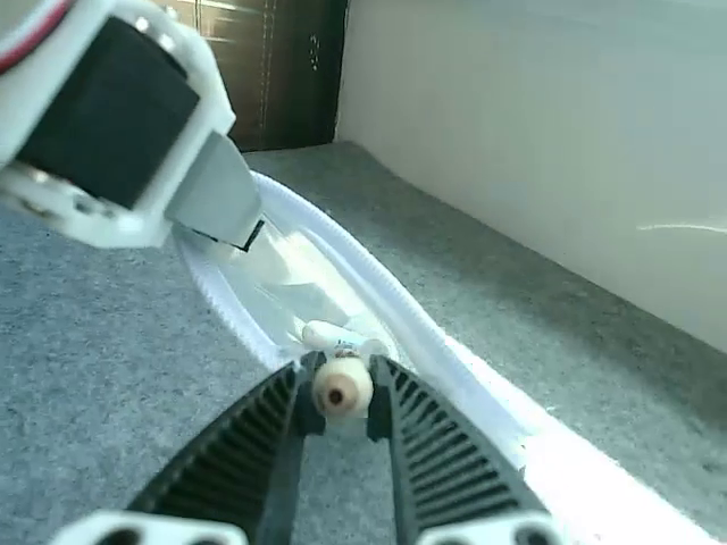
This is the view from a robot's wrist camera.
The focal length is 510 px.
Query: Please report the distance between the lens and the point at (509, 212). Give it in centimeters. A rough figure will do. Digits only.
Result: 54
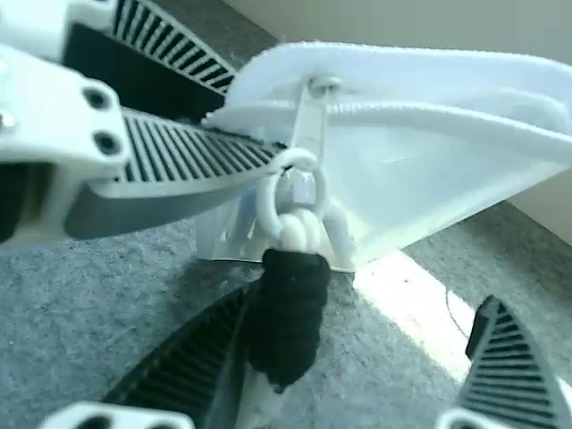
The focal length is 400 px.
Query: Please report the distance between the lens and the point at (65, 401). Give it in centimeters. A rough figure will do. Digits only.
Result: 20
